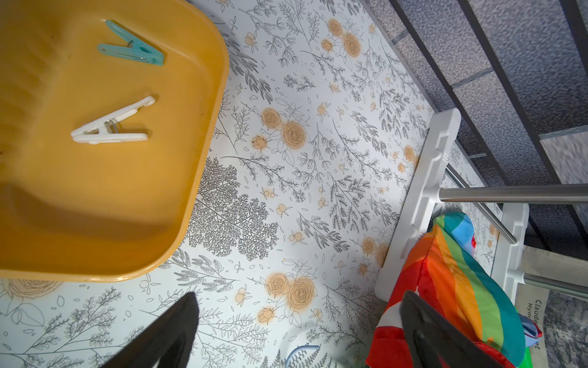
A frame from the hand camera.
Which vertical direction in the frame gets the white clothespin at column 84, row 134 over to the teal clothespin at column 141, row 52?
Answer: up
Name the horizontal side of the gripper, as seen in the picture, where the white clothespin at column 84, row 134 is.
Answer: left
To get the teal clothespin at column 141, row 52 to the horizontal middle of the wrist-camera image, which way does it need to be moved sideways?
Answer: right
